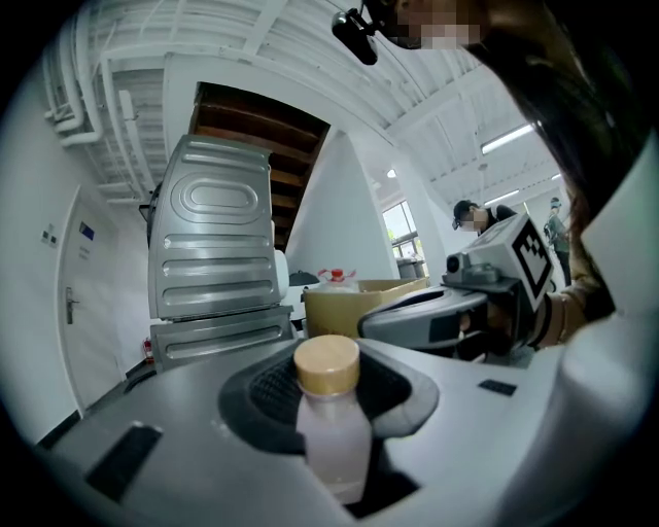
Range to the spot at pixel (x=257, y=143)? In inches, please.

44.4 in

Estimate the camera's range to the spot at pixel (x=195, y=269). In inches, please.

16.5 in

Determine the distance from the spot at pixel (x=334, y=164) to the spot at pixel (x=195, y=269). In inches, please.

61.3 in

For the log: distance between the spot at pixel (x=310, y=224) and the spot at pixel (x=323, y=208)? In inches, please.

11.7 in

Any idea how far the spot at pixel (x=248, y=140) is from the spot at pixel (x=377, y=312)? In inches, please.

65.8 in

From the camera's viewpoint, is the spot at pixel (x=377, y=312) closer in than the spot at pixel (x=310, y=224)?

yes

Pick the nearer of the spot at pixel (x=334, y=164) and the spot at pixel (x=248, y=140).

the spot at pixel (x=248, y=140)

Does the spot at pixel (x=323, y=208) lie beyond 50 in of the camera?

yes

